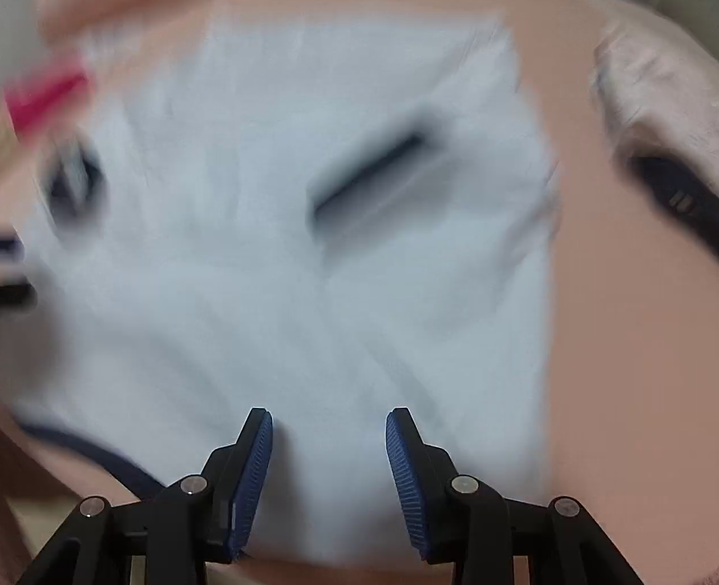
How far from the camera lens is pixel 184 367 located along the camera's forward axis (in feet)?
0.443

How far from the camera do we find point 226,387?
133 mm

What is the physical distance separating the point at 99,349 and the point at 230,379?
0.075m

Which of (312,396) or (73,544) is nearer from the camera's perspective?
(73,544)

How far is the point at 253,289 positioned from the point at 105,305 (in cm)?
8.2

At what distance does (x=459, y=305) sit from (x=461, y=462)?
0.213 feet

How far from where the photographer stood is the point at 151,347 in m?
0.138

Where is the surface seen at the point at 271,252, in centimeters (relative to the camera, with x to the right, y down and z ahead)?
(-3.9, -1.8, 15.5)

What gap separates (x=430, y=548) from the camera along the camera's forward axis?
59 millimetres

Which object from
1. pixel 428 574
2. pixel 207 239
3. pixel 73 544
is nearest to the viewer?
pixel 73 544

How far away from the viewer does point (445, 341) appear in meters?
0.142

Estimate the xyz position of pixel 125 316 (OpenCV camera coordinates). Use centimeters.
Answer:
(-11.2, 1.0, 14.2)

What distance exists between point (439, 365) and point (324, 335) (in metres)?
0.048

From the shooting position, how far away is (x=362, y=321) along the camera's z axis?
0.144 metres

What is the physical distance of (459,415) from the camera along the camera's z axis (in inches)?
5.13

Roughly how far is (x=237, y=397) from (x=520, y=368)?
0.393 feet

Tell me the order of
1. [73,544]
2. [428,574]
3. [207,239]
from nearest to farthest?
[73,544] < [428,574] < [207,239]

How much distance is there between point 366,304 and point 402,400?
1.67 inches

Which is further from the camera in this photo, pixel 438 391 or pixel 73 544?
pixel 438 391

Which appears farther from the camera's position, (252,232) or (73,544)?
(252,232)

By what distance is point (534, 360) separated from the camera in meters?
0.140

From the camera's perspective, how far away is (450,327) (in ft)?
0.473

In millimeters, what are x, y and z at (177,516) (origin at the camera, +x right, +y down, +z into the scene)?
(-38, 47, 56)
